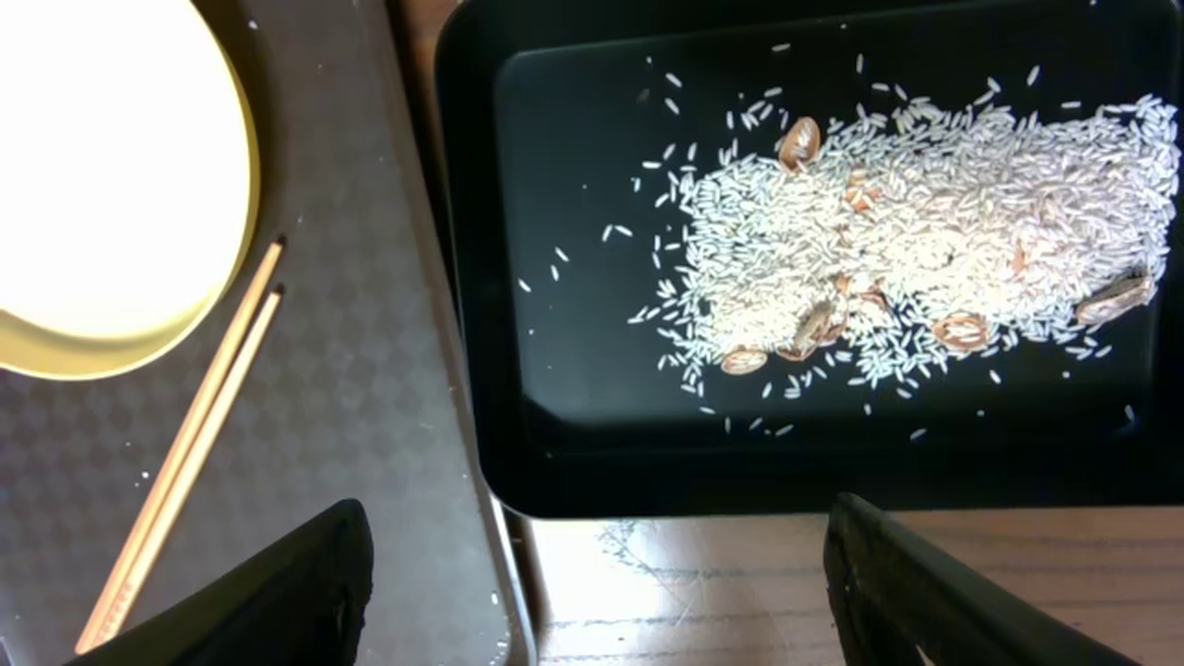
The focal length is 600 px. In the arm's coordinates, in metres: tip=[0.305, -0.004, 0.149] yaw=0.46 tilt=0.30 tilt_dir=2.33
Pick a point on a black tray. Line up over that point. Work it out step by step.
Black tray: pixel (602, 444)
Going straight down, the gripper lands at: (622, 361)
Offset right in the picture ≈ -0.008 m
Offset up in the picture ≈ -0.037 m
Picture right, in the arm's axes = (cos(yaw), sin(yaw)) = (cos(0.46), sin(0.46)) = (0.896, 0.444)
Picture up, in the arm's axes = (-sin(yaw), cos(yaw)) = (-0.444, 0.896)
Move = offset right × picture right + offset up × picture up = -0.008 × (0.896, 0.444) + (-0.037) × (-0.444, 0.896) = (0.009, -0.037) m
New position = tip + move = (0.305, -0.004) + (0.009, -0.037) = (0.314, -0.041) m
Length of the move = √(0.009² + (-0.037)²) = 0.038 m
Lined up before moving (within 0.02 m)? 0.038 ≥ 0.02, so no
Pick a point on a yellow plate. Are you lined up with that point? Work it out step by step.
Yellow plate: pixel (130, 154)
Going straight down, the gripper lands at: (622, 361)
Offset right in the picture ≈ -0.212 m
Offset up in the picture ≈ 0.086 m
Picture right, in the arm's axes = (cos(yaw), sin(yaw)) = (cos(0.46), sin(0.46)) = (0.896, 0.444)
Picture up, in the arm's axes = (-sin(yaw), cos(yaw)) = (-0.444, 0.896)
Move = offset right × picture right + offset up × picture up = -0.212 × (0.896, 0.444) + 0.086 × (-0.444, 0.896) = (-0.228, -0.017) m
New position = tip + move = (0.305, -0.004) + (-0.228, -0.017) = (0.077, -0.021) m
Length of the move = √((-0.228)² + (-0.017)²) = 0.229 m
Lined up (within 0.02 m)? 0.229 ≥ 0.02, so no
